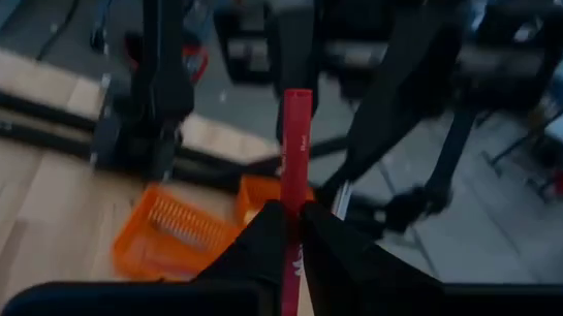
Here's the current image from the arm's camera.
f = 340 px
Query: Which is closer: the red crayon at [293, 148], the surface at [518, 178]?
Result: The red crayon at [293, 148], I think.
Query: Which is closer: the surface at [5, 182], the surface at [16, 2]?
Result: The surface at [5, 182], I think.
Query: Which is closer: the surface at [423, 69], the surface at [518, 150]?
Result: The surface at [423, 69], I think.
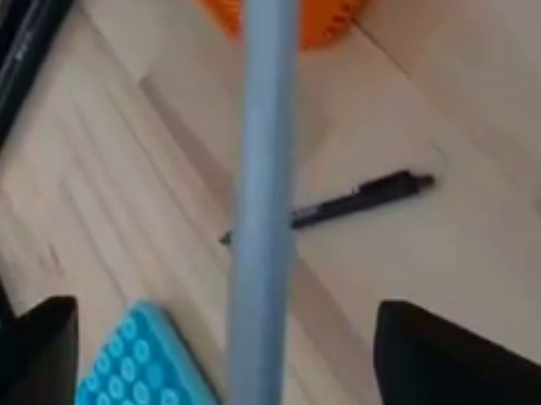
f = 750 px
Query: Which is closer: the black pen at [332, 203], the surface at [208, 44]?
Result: The black pen at [332, 203], I think.
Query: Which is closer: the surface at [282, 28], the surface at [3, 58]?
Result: The surface at [282, 28], I think.
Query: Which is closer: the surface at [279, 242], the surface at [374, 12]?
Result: The surface at [279, 242], I think.
